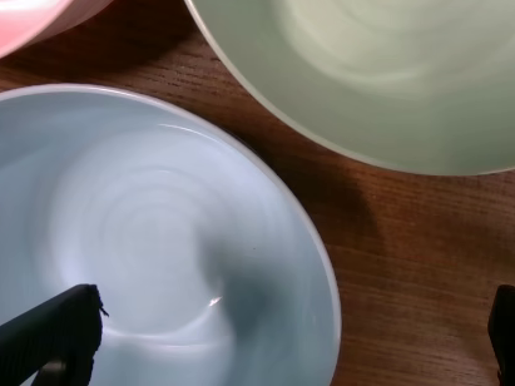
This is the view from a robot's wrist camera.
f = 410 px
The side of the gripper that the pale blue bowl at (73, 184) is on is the left.
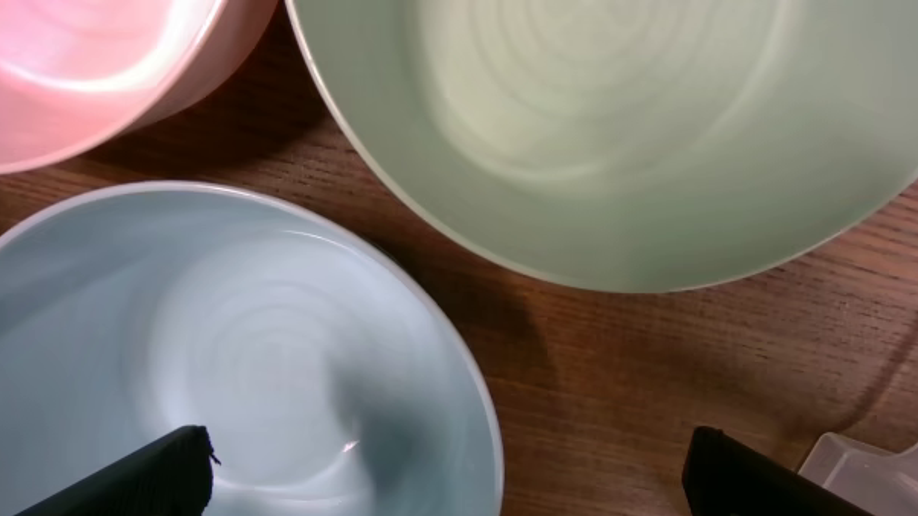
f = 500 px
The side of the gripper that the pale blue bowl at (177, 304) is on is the left.
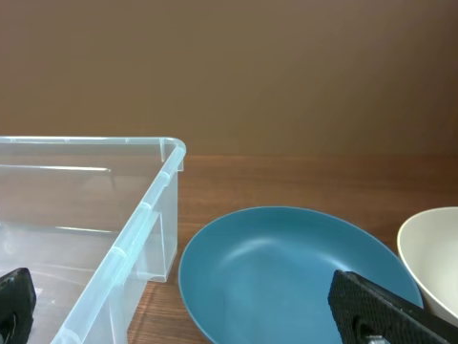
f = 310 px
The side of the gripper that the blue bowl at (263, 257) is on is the right.
